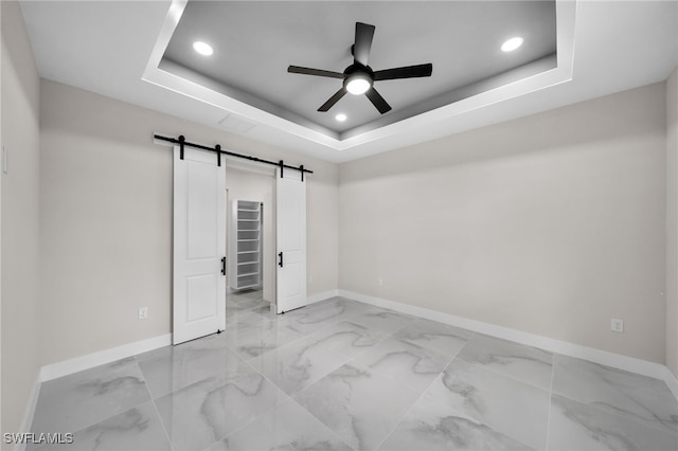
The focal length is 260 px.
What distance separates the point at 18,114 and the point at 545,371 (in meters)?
4.73

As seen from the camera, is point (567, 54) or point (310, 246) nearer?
point (567, 54)

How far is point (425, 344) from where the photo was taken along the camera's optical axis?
3131 mm

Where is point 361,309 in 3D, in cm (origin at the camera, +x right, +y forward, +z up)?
(40, 448, -147)

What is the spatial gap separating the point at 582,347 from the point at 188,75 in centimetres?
527

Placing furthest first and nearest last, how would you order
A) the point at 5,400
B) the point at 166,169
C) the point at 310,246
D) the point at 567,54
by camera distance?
the point at 310,246, the point at 166,169, the point at 567,54, the point at 5,400

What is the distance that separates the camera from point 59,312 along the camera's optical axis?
7.95 ft

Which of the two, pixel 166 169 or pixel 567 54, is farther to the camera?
pixel 166 169

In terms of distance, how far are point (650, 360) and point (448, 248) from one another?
7.04ft

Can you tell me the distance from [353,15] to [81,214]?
3169 millimetres

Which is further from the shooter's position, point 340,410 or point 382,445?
point 340,410

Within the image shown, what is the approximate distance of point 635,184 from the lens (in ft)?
8.40

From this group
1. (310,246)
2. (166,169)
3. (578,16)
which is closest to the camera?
(578,16)

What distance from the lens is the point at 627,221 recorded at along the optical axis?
8.49 feet

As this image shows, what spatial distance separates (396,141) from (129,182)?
3.57m

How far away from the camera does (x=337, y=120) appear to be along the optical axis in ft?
13.8

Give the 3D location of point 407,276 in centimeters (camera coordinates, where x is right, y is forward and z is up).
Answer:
(114, 428, -86)

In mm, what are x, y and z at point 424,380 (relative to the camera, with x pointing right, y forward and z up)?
(792, 2381, -1441)

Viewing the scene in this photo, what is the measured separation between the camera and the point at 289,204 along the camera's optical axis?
448cm

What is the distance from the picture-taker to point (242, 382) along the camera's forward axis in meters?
2.33

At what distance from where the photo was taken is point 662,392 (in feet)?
7.21

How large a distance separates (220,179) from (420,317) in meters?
3.63

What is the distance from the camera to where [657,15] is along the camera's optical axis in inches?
66.7
